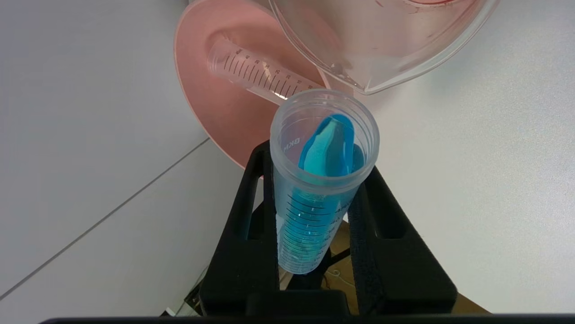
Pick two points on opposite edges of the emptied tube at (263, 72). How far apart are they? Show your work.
Physical span: about 3.0 cm
Edges: (254, 93), (270, 59)
Apparent span = sqrt((270 - 254)^2 + (93 - 59)^2) = 38 px
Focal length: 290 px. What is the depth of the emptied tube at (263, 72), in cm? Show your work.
Depth = focal length * physical span / apparent span = 290 * 3.0 / 38 = 22.9 cm
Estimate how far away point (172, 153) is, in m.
0.392
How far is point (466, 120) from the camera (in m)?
0.207
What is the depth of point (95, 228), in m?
0.340
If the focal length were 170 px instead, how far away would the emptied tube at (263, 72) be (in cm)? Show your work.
Depth = focal length * physical span / apparent span = 170 * 3.0 / 38 = 13.4 cm
